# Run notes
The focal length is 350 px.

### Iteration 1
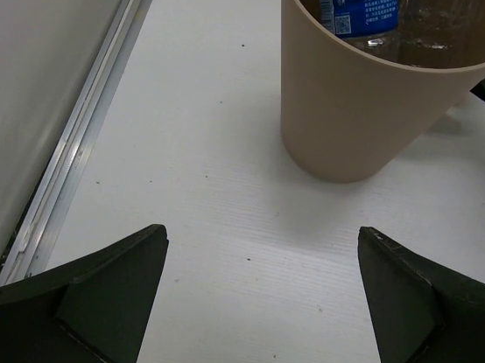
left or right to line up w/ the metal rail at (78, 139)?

left

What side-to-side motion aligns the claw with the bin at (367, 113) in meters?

right 0.077 m


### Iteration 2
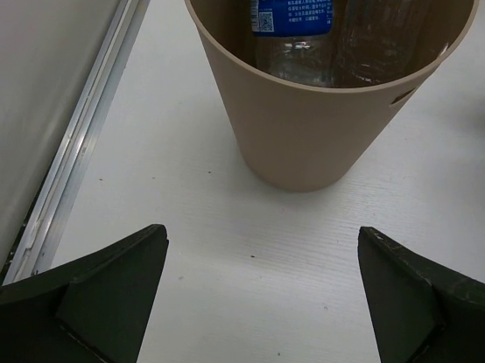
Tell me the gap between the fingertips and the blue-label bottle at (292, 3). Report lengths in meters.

0.170 m

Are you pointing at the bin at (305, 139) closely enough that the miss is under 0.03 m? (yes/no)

no

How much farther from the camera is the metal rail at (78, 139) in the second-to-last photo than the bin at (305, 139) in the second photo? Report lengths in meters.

0.207 m

